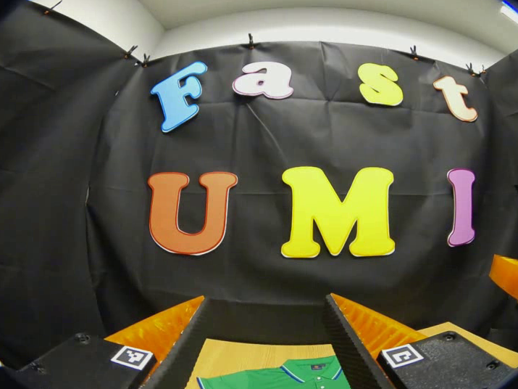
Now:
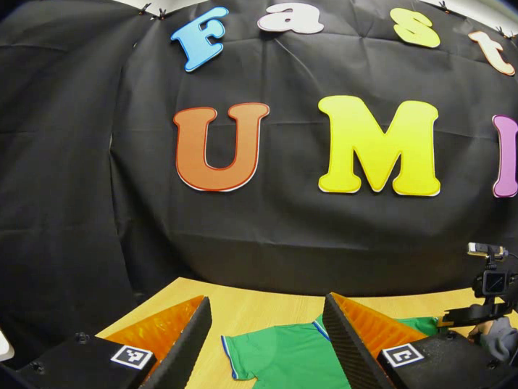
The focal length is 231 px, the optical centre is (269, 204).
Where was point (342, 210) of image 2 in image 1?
[303, 272]
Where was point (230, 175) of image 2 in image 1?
[199, 241]
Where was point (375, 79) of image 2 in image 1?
[336, 147]
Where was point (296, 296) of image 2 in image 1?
[264, 345]
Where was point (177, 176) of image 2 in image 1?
[151, 238]
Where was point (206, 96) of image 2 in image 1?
[180, 160]
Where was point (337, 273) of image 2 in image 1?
[299, 328]
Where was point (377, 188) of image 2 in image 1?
[335, 252]
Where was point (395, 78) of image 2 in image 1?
[355, 144]
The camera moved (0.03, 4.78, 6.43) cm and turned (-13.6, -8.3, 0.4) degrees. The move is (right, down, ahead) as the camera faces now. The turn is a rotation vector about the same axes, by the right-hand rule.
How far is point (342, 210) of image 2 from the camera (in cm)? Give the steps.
In image 1: (303, 272)
Lens distortion: too large to triangulate
Depth by eye ≈ 54.9 cm
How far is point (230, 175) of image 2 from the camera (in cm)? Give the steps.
In image 1: (199, 241)
Lens distortion: too large to triangulate
Depth by eye ≈ 62.3 cm
